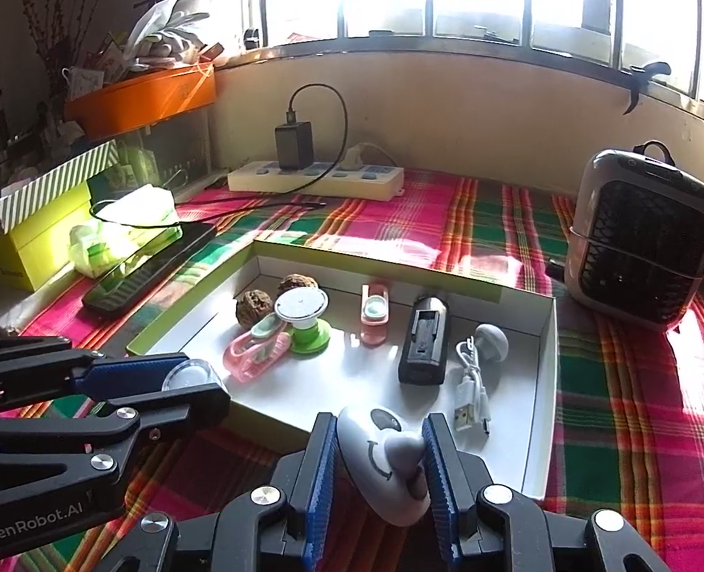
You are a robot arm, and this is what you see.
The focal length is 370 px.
Where along the depth axis is the spot at (597,216), counting from the camera? Use millimetres. A rough figure will do.
228 millimetres
distance from camera to the spot at (201,320)? Use millimetres. A rough figure will do.
265 millimetres
Which is farther from the spot the photo was taken from, the spot at (606,186) or the spot at (137,195)?
the spot at (137,195)
Does the spot at (324,367) sit beyond the 300 millimetres mark from the camera? Return a boolean.
false
Relative to the camera, is the spot at (470,447) nearer than the spot at (470,201)? Return a boolean.
true
How far would I have to move to get from the spot at (137,195) to the spot at (470,447) in a straight line? Use millimetres. A rough figure will do.
441 millimetres
